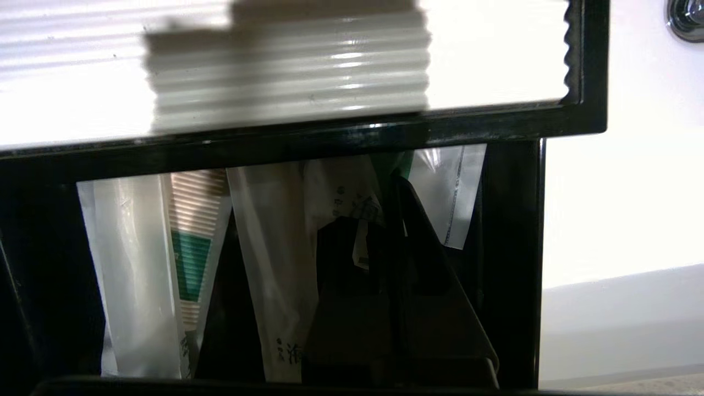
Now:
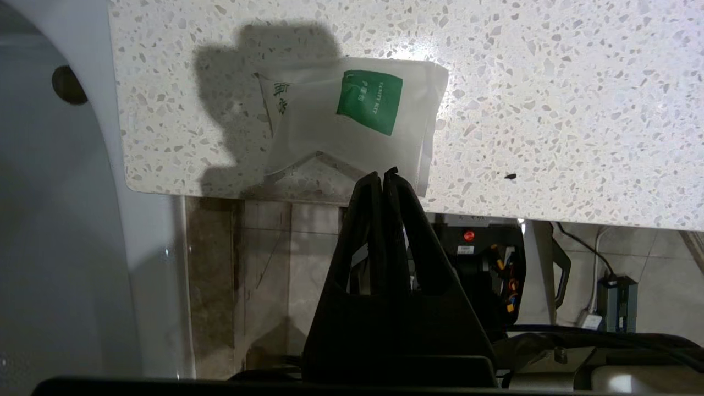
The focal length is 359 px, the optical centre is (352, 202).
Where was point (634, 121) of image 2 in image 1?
out of view
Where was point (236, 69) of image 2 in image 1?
out of view
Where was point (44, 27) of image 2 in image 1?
out of view
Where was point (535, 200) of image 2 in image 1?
out of view
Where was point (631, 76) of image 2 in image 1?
out of view
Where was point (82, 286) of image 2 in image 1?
out of view
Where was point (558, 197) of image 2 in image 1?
out of view
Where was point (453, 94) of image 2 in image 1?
out of view
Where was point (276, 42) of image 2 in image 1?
out of view
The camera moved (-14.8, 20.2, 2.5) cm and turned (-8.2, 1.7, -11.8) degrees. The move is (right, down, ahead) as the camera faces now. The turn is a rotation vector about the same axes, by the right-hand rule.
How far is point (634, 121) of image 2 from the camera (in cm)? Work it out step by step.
Same point in image 1: out of view, so can't triangulate
Depth ≈ 19.2 cm
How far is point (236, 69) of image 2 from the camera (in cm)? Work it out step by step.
Same point in image 1: out of view, so can't triangulate
Depth ≈ 18.0 cm
